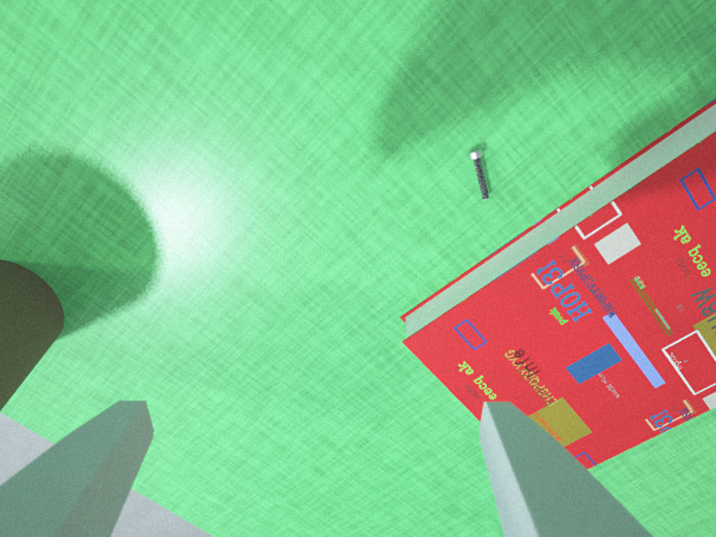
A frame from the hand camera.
forward reach from fingertips to the bolt: 4 in
gripper lateral delta to the book: Right: 4 in
left-right and up-down from the tool axis to the bolt: Right: 2 in, then up: 1 in
gripper-frame in-plane fingertip move to point (647,170): Right: 5 in, then up: 1 in
horizontal and vertical TCP correction for point (507,75): Right: 3 in, then up: 3 in
fingertip-to-point (681,283) lateral offset: Right: 6 in
